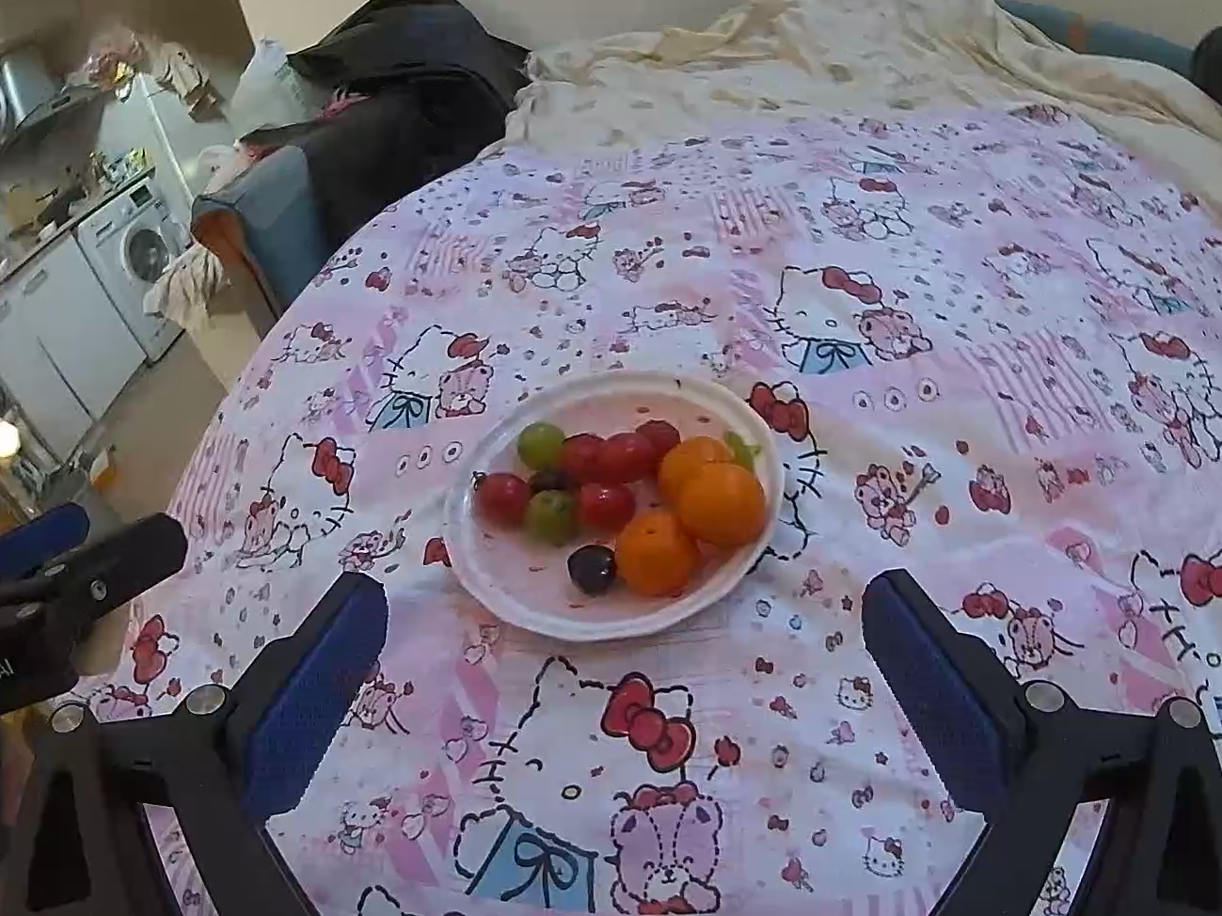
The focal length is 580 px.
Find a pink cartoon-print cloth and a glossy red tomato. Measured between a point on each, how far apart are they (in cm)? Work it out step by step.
Pink cartoon-print cloth: pixel (1031, 386), depth ≈ 30.5 cm
Glossy red tomato: pixel (608, 509), depth ≈ 32.4 cm
Difference in the image plane ≈ 28.0 cm
Depth difference = 32.4 - 30.5 = 1.9 cm
Straight-line distance = sqrt(difference in the image plane^2 + depth difference^2) = sqrt(28.0^2 + 1.9^2) = 28.1 cm
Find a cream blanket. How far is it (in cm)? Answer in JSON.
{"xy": [880, 34], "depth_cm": 107.0}
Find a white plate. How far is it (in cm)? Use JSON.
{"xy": [518, 576], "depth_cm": 31.7}
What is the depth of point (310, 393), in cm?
44.5
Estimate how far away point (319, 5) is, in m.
1.201
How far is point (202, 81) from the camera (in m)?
2.089
